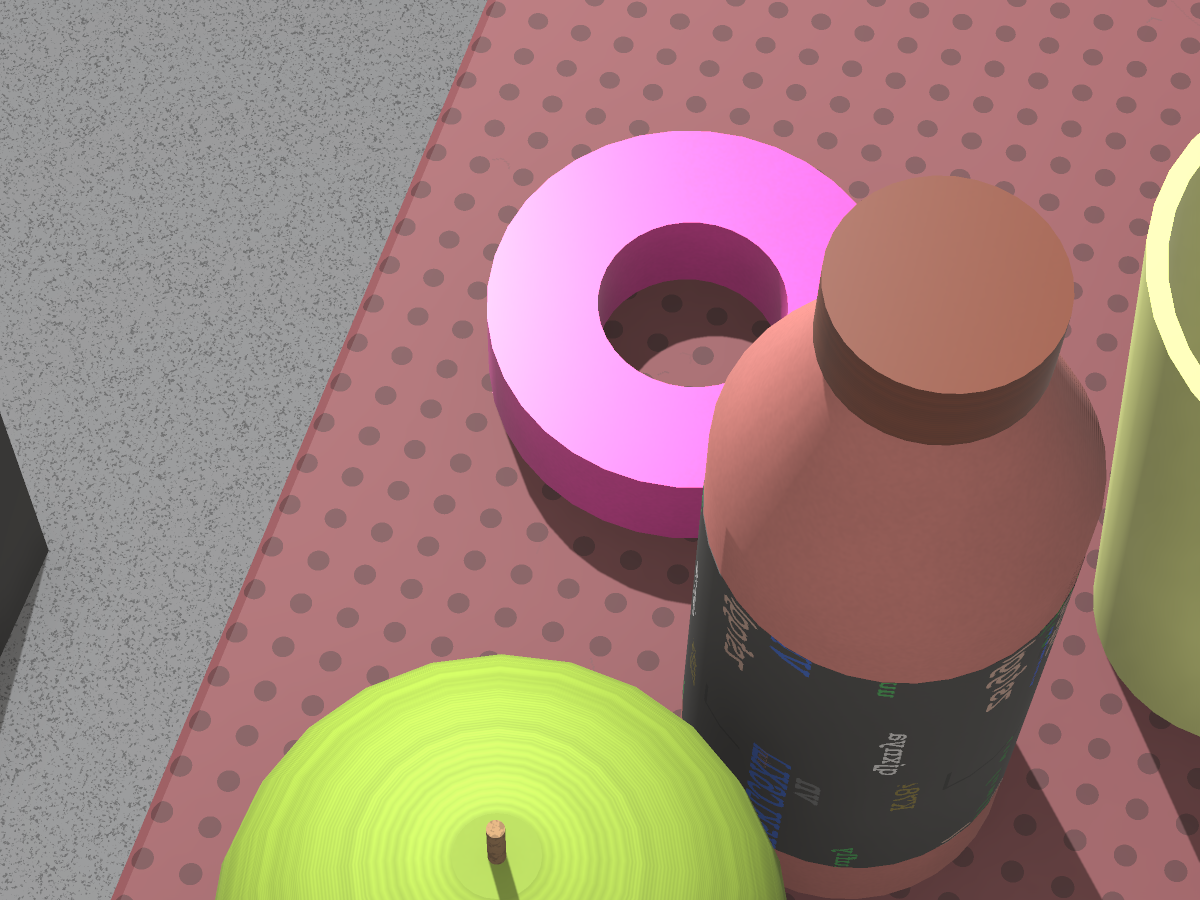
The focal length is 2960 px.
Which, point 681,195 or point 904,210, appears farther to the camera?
point 681,195

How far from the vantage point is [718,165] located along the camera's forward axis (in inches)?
20.09

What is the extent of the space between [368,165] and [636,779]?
1029 mm

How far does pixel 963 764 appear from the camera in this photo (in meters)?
0.426

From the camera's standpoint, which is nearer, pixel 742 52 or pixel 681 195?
pixel 681 195

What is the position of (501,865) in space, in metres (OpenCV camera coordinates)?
(-0.013, 0.055, 0.391)

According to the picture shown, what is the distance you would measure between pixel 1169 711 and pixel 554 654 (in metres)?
0.101

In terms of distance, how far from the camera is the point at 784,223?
1.657ft

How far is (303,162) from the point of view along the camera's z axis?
1.409 meters

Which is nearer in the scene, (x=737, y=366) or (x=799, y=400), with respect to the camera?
(x=799, y=400)

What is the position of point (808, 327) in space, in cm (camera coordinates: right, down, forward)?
(2.6, -1.5, 37.3)

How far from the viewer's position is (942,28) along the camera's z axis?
547 millimetres

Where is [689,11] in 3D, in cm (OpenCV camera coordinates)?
(1.7, -8.1, 54.8)

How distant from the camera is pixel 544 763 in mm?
400

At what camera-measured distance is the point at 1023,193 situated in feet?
1.742

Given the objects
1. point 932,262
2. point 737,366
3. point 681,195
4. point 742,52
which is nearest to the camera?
point 932,262

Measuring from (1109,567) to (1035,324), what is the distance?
0.418ft

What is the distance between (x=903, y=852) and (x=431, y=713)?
0.087 m

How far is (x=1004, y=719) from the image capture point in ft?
1.379

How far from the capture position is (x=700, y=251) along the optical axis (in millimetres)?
513

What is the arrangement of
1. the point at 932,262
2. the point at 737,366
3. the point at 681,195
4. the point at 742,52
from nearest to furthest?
1. the point at 932,262
2. the point at 737,366
3. the point at 681,195
4. the point at 742,52

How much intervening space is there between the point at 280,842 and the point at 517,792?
3.4 centimetres

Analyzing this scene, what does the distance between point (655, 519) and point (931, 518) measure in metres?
0.131
